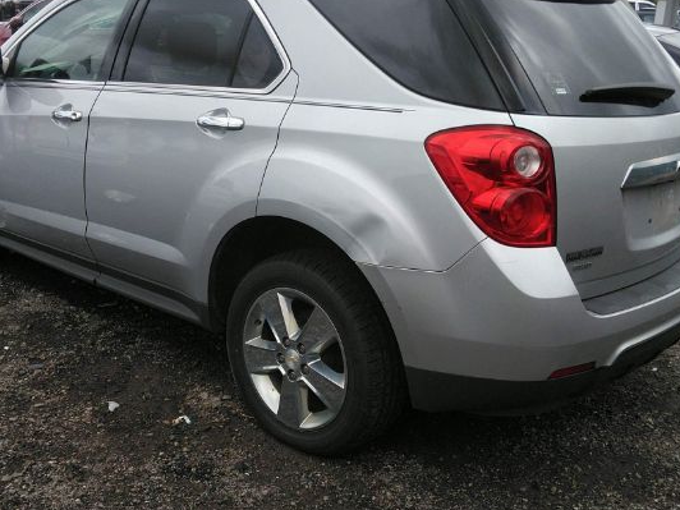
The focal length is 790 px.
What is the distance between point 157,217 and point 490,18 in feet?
4.90

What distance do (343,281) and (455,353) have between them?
17.1 inches

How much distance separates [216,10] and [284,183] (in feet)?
2.88

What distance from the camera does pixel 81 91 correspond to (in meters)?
3.49

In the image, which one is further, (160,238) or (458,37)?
(160,238)

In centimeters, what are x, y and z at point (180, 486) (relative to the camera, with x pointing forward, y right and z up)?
(271, -54, -79)

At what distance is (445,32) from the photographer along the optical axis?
2435 millimetres

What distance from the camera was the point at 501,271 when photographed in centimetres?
226

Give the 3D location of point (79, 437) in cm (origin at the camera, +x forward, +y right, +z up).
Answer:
(299, -98, -69)

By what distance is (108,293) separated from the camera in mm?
4474

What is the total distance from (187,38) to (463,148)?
141cm

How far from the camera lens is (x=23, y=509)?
2562 millimetres

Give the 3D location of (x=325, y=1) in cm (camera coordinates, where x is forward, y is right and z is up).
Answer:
(272, -5, 88)

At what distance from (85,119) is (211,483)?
5.49 ft

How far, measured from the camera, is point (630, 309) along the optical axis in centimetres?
249

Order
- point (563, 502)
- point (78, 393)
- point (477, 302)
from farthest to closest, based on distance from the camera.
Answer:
point (78, 393) → point (563, 502) → point (477, 302)

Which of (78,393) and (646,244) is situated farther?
(78,393)

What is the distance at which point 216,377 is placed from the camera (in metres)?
3.50

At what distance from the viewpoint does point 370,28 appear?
2.59 m

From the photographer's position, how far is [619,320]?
96.1 inches

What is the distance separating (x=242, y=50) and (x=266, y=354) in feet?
3.70

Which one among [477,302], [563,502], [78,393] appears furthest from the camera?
[78,393]

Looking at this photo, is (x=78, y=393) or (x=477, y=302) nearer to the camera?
(x=477, y=302)
